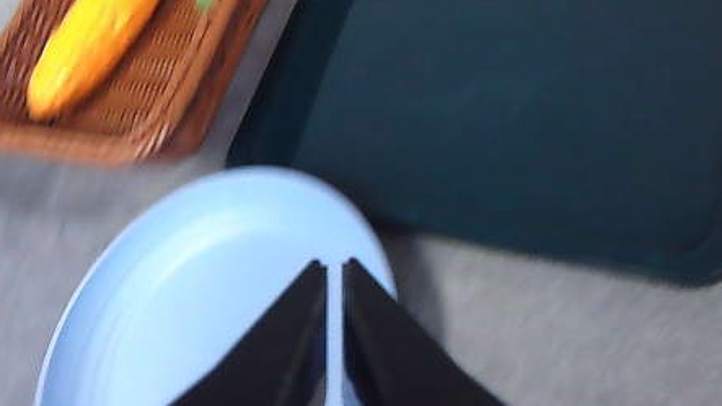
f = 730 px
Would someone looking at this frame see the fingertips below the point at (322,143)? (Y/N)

Y.

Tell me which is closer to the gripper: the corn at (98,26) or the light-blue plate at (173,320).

The light-blue plate.

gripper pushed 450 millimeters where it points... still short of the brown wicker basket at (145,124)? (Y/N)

N.

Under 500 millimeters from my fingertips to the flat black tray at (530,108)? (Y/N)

Y.

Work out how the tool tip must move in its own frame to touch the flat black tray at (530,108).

Right: 96 millimeters, down: 58 millimeters and forward: 225 millimeters.

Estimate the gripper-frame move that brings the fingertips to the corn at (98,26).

Left: 154 millimeters, down: 57 millimeters and forward: 370 millimeters.

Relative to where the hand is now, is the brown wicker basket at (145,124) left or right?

Left.

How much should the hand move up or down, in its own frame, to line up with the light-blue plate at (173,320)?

Down: 178 millimeters.

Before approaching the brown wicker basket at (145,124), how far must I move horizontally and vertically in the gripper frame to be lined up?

Left: 99 millimeters and down: 80 millimeters.

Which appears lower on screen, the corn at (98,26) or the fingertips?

The fingertips.

